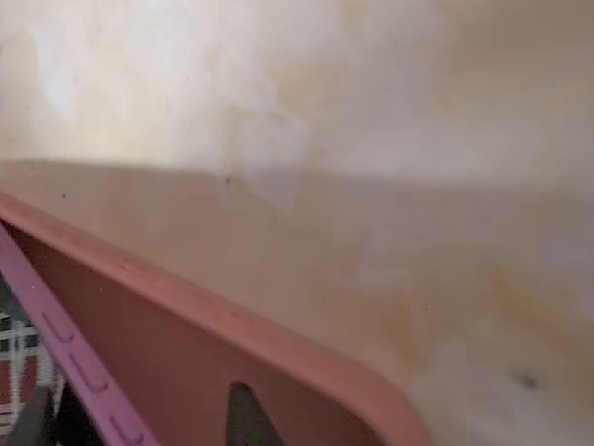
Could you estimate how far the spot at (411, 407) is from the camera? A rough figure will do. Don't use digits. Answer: ten centimetres
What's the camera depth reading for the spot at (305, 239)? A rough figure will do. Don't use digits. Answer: ten centimetres
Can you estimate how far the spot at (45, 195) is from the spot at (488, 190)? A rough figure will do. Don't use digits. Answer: eleven centimetres
